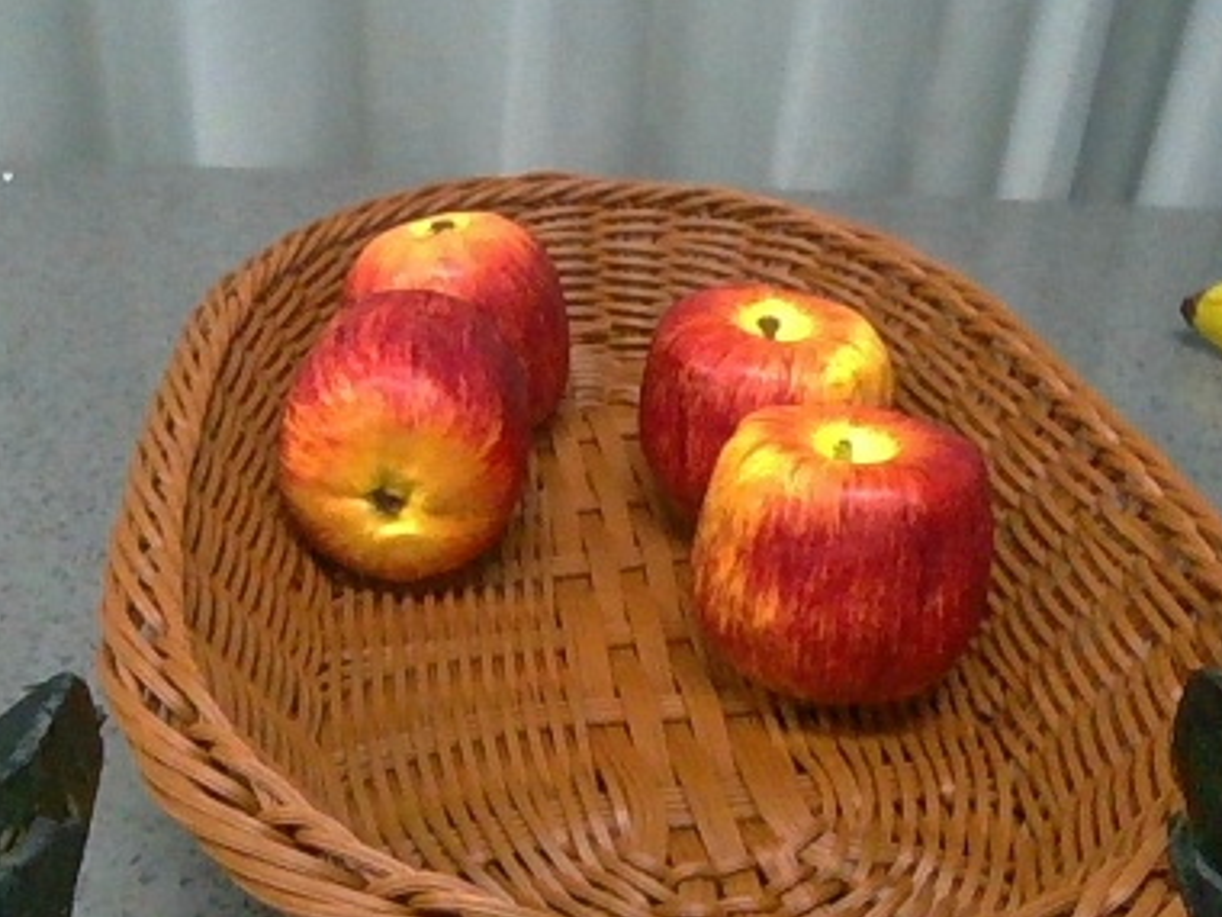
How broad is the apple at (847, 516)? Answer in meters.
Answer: Looks like 0.065 m.
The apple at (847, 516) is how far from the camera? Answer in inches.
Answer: 10.6 in or so.
